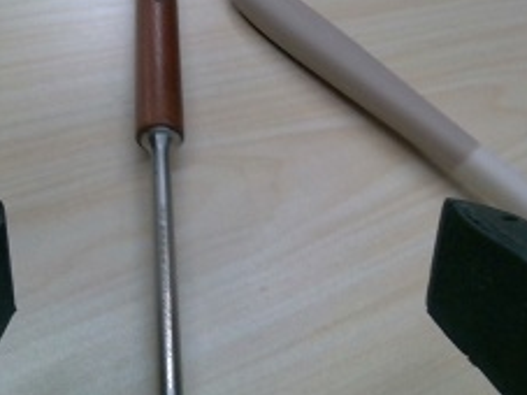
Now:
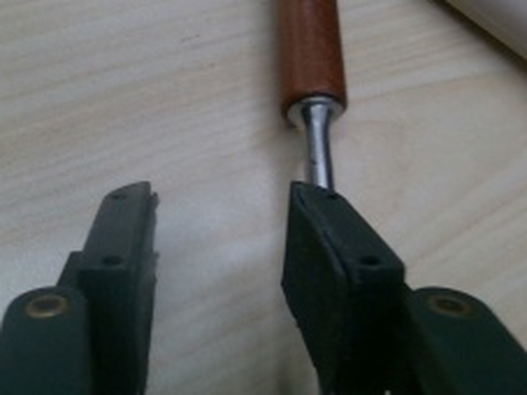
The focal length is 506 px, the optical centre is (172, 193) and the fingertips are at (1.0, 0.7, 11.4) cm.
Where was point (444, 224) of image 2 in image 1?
[309, 230]
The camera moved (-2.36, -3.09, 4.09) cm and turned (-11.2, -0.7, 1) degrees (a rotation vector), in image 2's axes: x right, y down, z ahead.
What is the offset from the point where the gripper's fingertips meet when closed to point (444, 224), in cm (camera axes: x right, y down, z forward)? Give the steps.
Same point in image 1: (309, 230)
Lens distortion: small
Without the rotation = (309, 230) rotated by (11.2, 0.7, -1) degrees = (316, 128)
Parallax in x = 316 - 444 = -128 px
Pixels from centre = 316 - 172 = 144 px
Depth = (focal length × move right - pixels from centre × move ahead) / parallax = (506 × (-2.36) - 144 × 4.09) / (-128) = (-1194.16 - 588.96) / (-128) = -1783.12 / (-128) = 13.9 cm
Right of the camera = (x - centre x) × depth / focal length = (444 - 172) × 13.9 / 506 = 7.5 cm
Down from the camera = (y - centre y) × depth / focal length = (224 - 193) × 13.9 / 506 = 0.9 cm
Offset = (right, down, depth) - fingertips = (7.5, 0.9, 13.9) - (1.0, 0.7, 11.4) = (6.5, 0.2, 2.5) cm
Would closing now pinch that exact spot? no
